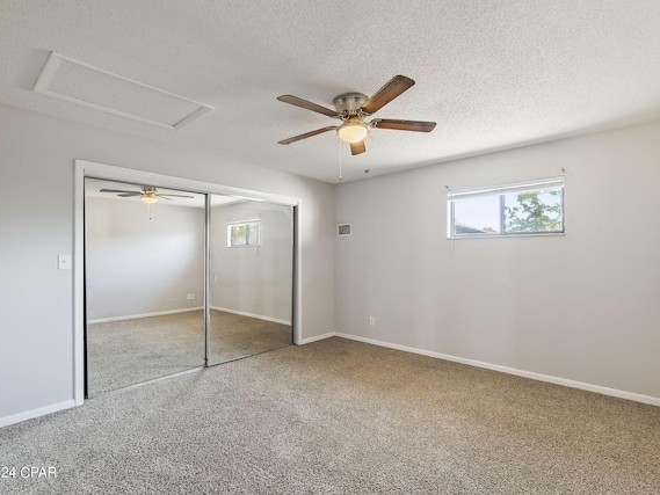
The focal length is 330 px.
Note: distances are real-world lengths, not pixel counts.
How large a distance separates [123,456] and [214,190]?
259cm

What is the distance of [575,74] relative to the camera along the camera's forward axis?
1988 millimetres

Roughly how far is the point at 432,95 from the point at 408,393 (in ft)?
8.26

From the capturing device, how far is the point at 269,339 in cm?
462

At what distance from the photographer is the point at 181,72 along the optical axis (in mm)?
2087

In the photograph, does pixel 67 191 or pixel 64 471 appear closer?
pixel 64 471

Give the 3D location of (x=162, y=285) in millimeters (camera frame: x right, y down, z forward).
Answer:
(-2030, 467, 4096)

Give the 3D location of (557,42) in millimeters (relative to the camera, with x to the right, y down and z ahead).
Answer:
(1214, -1095, 1692)

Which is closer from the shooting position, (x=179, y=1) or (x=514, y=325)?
(x=179, y=1)

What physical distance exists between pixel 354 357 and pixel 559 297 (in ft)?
7.65

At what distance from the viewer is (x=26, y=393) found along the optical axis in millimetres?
2640

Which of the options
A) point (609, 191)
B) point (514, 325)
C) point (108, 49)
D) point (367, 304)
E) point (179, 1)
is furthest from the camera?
point (367, 304)

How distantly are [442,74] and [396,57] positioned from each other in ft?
1.23

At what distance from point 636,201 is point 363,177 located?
304 centimetres

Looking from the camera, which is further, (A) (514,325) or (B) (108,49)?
(A) (514,325)

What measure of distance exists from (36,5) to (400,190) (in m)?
3.67

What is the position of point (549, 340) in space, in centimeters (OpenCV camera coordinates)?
(219, 92, 316)

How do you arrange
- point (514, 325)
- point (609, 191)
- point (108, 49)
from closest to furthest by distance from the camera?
1. point (108, 49)
2. point (609, 191)
3. point (514, 325)

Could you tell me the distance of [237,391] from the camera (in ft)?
10.1

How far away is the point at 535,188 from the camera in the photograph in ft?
10.8

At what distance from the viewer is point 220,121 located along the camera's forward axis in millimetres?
2840

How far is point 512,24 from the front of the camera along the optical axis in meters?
1.58

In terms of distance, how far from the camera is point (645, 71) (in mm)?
1939
